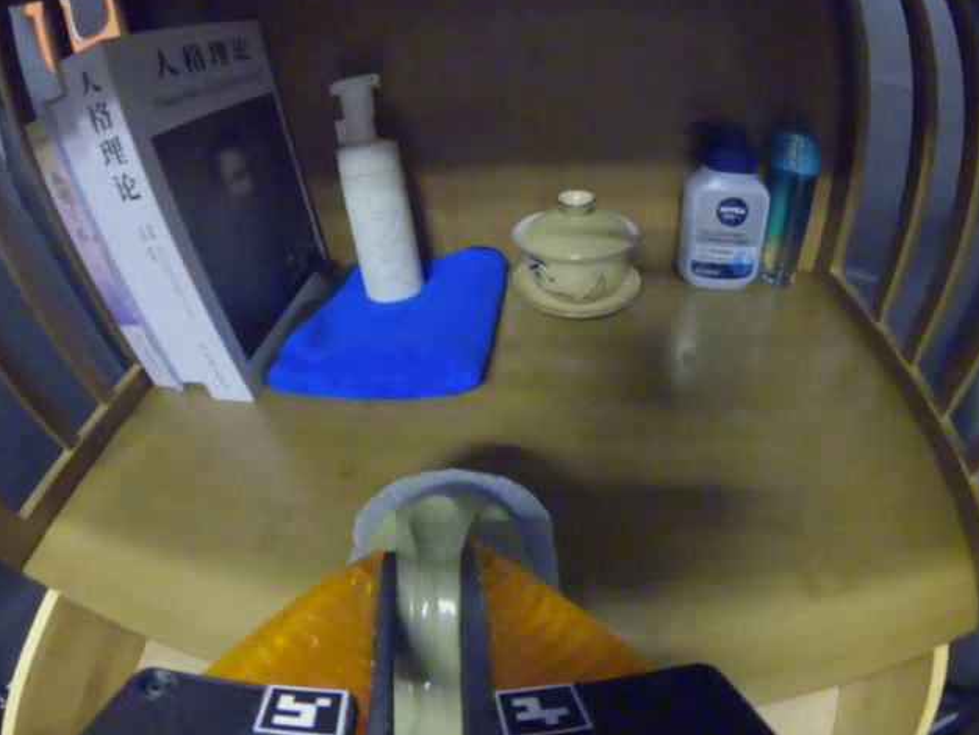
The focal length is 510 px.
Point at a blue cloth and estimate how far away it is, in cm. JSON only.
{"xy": [368, 349], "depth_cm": 30.0}
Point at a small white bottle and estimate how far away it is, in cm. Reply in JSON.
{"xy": [723, 224], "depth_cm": 29.3}
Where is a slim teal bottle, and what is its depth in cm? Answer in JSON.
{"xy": [792, 149], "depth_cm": 24.7}
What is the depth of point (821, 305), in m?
0.298
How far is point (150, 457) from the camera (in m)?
0.276
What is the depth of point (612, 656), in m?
0.075
